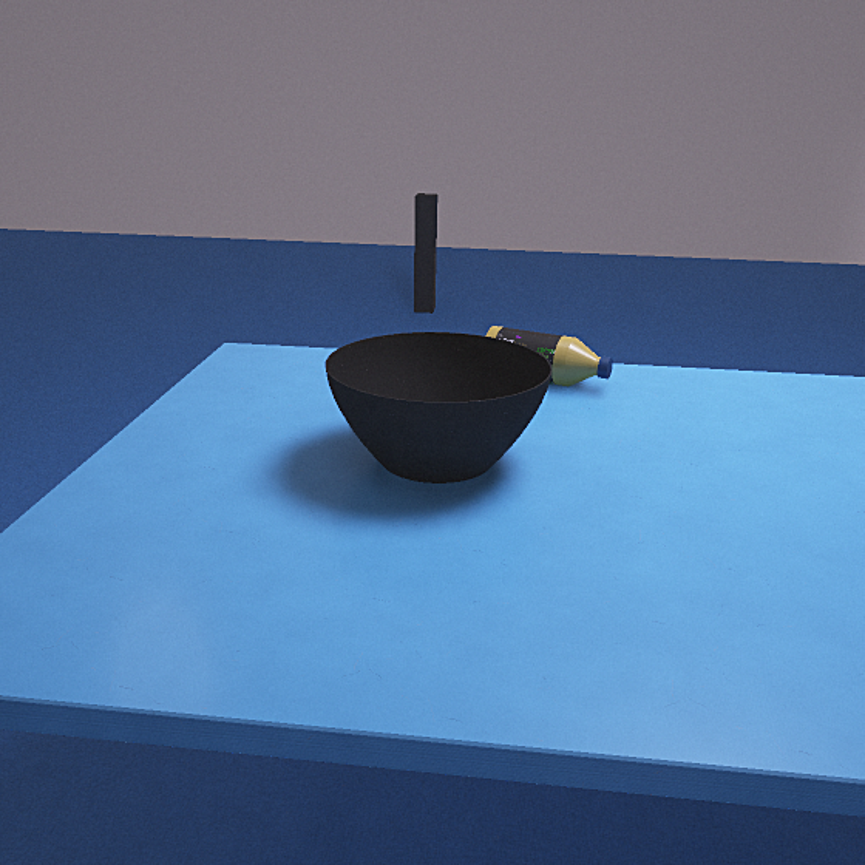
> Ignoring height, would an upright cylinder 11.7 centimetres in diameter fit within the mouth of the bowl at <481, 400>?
Yes.
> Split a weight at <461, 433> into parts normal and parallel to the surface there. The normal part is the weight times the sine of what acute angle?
22°.
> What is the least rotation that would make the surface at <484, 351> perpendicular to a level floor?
14°.
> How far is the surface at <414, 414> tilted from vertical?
13°.
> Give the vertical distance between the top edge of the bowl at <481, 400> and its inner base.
11.1 centimetres.
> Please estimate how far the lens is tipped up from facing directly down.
68°.
